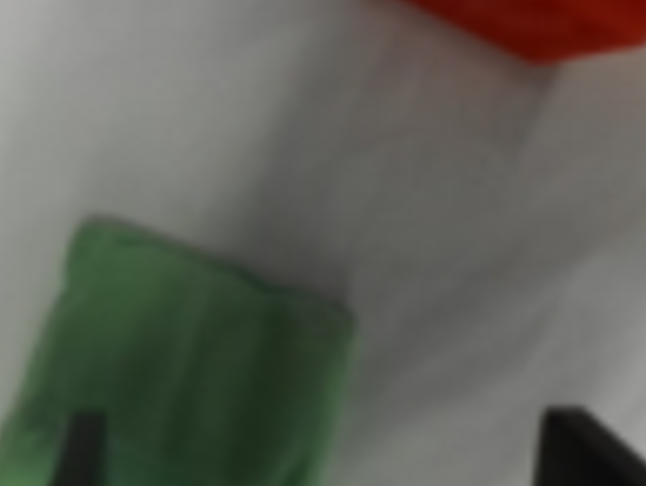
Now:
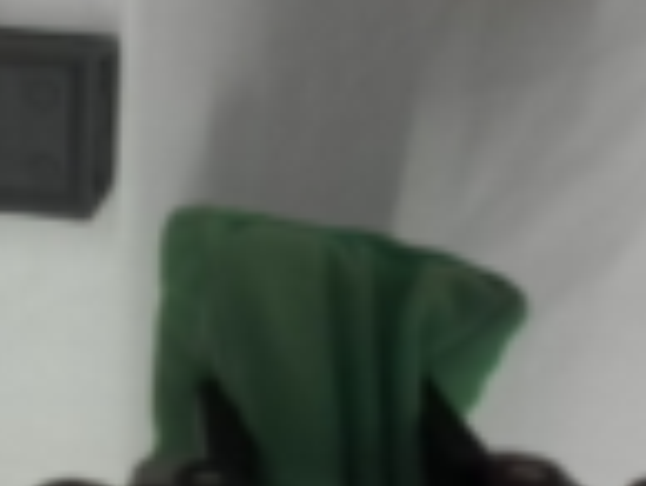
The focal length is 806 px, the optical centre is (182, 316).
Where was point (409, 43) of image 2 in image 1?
[280, 184]
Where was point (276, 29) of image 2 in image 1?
[126, 115]
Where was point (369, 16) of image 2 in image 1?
[242, 137]
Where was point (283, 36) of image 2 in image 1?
[132, 125]
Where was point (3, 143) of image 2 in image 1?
out of view
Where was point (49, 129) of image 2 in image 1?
out of view
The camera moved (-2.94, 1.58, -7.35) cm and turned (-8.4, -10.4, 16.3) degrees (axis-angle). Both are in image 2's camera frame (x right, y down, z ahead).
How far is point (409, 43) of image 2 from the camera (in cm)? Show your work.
In image 1: (280, 184)
Lens distortion: small
Corrected for the turn = (280, 184) rotated by (8.4, 10.4, -16.3) degrees = (376, 7)
Disparity in y = 7 - 43 = -36 px
Pixels from centre = 7 - 316 = -309 px
Depth = (focal length * move down - pixels from centre * move ahead) / disparity = (806 * 1.58 - (-309) * (-7.35)) / (-36) = (1273.48 - 2271.15) / (-36) = -997.67 / (-36) = 27.7 cm
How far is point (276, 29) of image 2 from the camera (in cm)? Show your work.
In image 1: (126, 115)
Lens distortion: small
Corrected for the turn = (126, 115) rotated by (8.4, 10.4, -16.3) degrees = (198, -10)
Disparity in x = 198 - 276 = -78 px
Pixels from centre = 198 - 182 = 16 px
Depth = (focal length * move right - pixels from centre * move ahead) / disparity = (806 * (-2.94) - 16 * (-7.35)) / (-78) = (-2369.64 - (-117.6)) / (-78) = -2252.04 / (-78) = 28.9 cm
